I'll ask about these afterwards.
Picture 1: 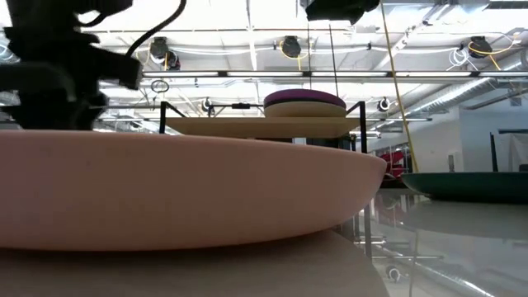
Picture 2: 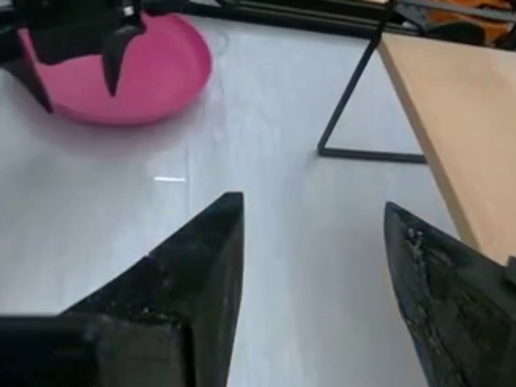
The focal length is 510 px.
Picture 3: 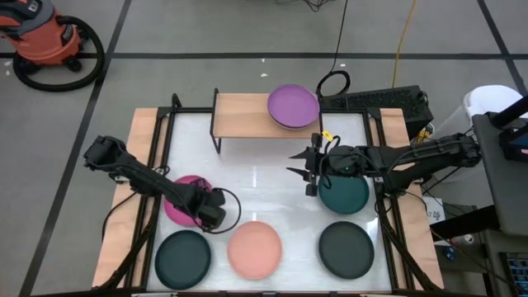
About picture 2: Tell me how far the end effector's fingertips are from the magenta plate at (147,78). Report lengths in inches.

16.2 inches

